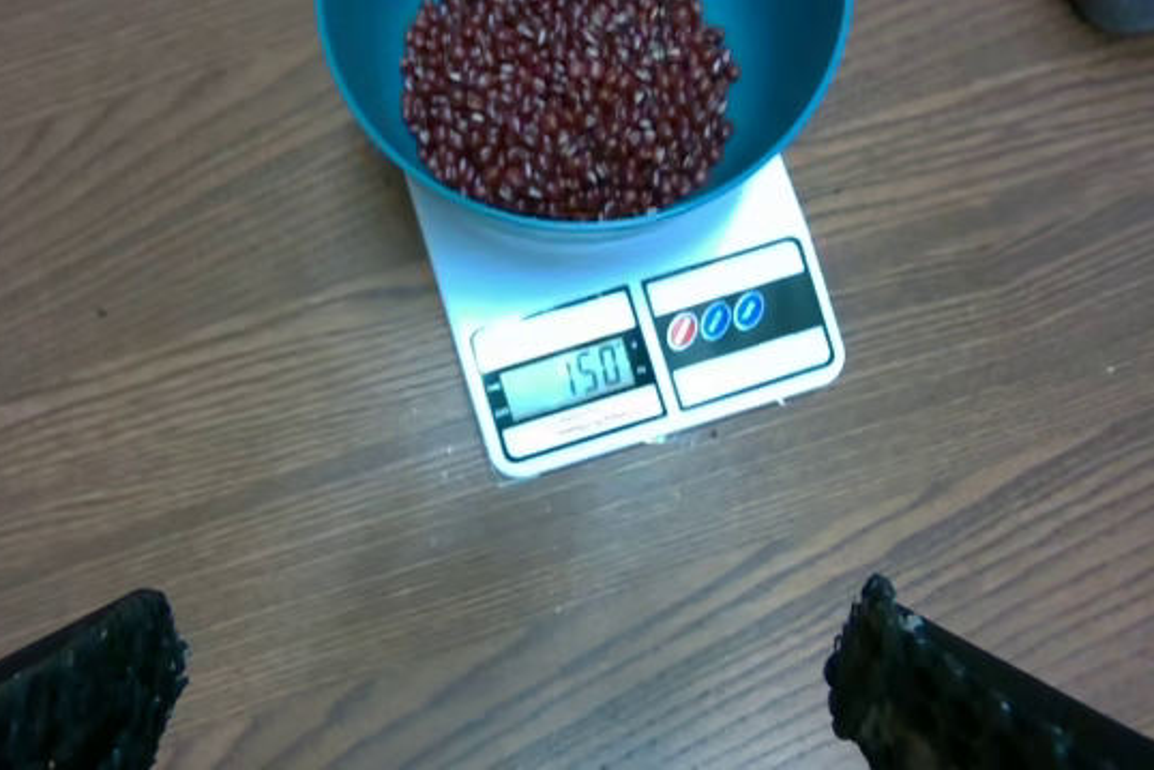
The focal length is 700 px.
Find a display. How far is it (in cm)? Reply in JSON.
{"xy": [573, 376], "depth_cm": 28.4}
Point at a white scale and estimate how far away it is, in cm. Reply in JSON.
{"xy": [635, 333], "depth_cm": 28.3}
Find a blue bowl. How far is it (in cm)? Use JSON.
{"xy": [783, 31], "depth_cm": 23.8}
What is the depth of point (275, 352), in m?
0.303
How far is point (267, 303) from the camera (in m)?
0.306
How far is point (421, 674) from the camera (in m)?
0.285
